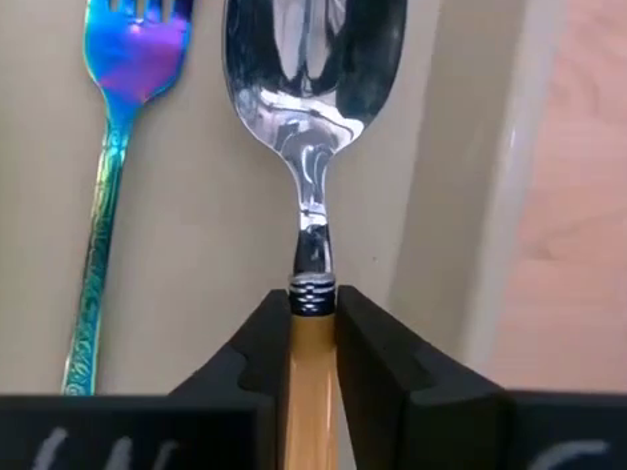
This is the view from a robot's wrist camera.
Operator: Please say if the blue-handled fork at (x=108, y=219) is on the left or right of the tool.
(A) right (B) left
Robot: (B) left
Operator: The distance from the gripper fingertips to the orange-handled spoon at (x=316, y=71) is what?
(A) 5.7 centimeters (B) 8.3 centimeters
Robot: (A) 5.7 centimeters
Operator: How far should I advance the hand so its fingertips are level with the blue-handled fork at (x=108, y=219), in centimetres?
Robot: 1.0 centimeters
Operator: In the wrist cam view, is the blue-handled fork at (x=108, y=219) up or down from where the gripper points, and by how much, in centimetres?
Robot: up 2.0 centimeters
